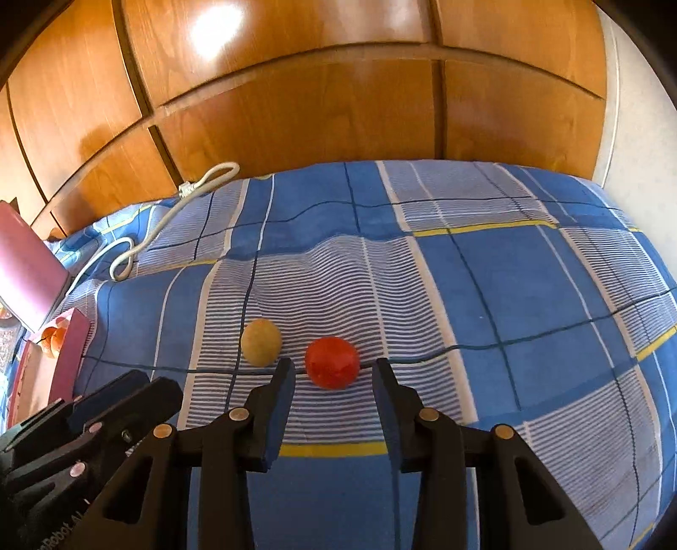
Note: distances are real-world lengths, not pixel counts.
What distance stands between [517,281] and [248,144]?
0.342 metres

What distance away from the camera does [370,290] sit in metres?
0.173

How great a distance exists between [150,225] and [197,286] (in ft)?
0.677

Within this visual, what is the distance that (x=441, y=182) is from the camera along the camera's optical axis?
0.817 ft

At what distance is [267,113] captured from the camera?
26.3 centimetres

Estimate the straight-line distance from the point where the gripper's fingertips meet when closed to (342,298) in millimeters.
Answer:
56

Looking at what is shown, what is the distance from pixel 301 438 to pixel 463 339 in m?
0.106

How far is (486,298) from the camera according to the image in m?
0.153

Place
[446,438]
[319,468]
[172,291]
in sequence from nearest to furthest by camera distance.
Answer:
[446,438], [319,468], [172,291]

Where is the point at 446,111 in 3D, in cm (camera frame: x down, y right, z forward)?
(-24.4, 15.1, 25.6)

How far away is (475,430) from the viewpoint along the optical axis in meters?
0.069

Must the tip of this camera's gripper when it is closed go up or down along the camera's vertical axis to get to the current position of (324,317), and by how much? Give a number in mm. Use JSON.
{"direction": "up", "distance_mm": 22}

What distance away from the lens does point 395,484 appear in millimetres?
97

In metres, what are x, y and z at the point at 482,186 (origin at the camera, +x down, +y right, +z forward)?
(-0.121, 0.167, 0.237)

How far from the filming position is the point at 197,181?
0.325 metres

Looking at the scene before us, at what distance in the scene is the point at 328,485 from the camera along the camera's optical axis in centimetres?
10.2

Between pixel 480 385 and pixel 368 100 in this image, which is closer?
pixel 480 385

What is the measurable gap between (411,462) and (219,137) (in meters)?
0.383

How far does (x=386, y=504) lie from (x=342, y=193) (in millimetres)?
257

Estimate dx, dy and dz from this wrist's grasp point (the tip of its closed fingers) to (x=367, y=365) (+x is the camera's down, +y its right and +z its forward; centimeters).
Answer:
(0.2, 1.8, 1.1)

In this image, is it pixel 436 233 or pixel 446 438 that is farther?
pixel 436 233

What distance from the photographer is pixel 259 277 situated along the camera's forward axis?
0.200m

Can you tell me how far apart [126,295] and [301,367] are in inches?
8.01

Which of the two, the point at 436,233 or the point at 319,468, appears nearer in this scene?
the point at 319,468

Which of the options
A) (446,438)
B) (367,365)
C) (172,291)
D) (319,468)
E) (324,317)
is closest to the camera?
(446,438)

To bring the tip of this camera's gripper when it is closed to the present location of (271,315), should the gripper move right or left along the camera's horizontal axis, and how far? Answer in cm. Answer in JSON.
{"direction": "left", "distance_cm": 4.3}

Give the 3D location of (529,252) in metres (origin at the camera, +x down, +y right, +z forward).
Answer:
(-0.036, 0.165, 0.170)
